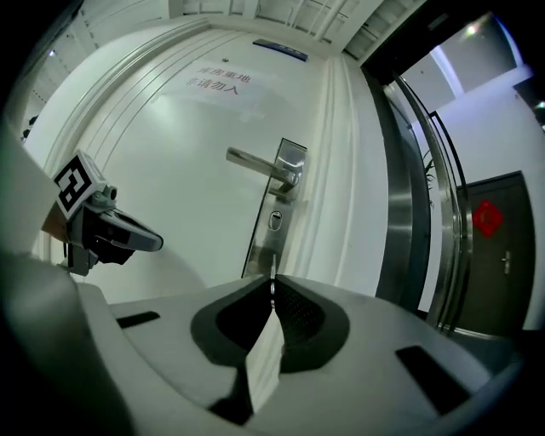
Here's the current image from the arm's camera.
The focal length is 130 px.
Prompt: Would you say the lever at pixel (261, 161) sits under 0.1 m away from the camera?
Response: no

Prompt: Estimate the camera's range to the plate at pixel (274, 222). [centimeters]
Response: 26.0 cm

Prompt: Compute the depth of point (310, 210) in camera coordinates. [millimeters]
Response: 260 mm

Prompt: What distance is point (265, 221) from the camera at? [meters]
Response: 0.257 m

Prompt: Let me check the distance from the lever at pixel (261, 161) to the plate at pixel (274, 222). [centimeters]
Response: 12.1 cm

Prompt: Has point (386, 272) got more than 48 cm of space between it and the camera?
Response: no

